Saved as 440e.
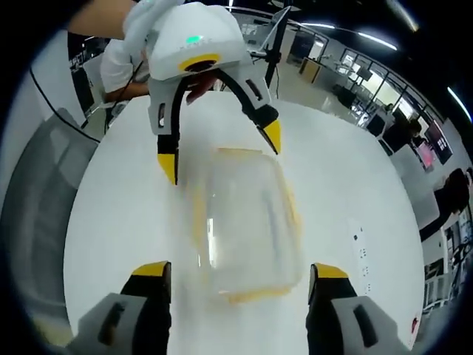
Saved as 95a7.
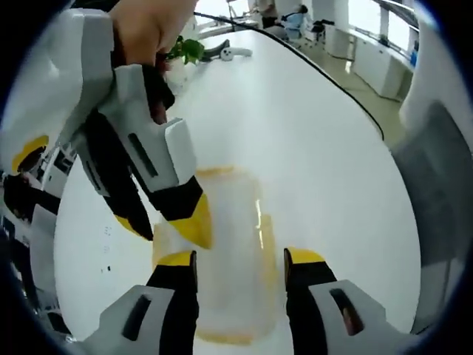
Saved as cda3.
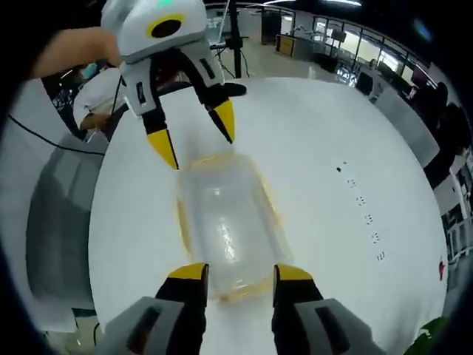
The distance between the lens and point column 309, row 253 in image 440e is 220 mm.
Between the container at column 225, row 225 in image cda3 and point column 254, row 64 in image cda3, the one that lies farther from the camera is point column 254, row 64 in image cda3.
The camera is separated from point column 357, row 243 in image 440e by 239 mm.
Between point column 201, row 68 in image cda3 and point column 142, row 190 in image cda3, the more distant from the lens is point column 142, row 190 in image cda3.
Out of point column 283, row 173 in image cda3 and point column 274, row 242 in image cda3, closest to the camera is point column 274, row 242 in image cda3.
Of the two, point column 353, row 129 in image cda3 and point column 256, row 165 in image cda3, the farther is point column 353, row 129 in image cda3.
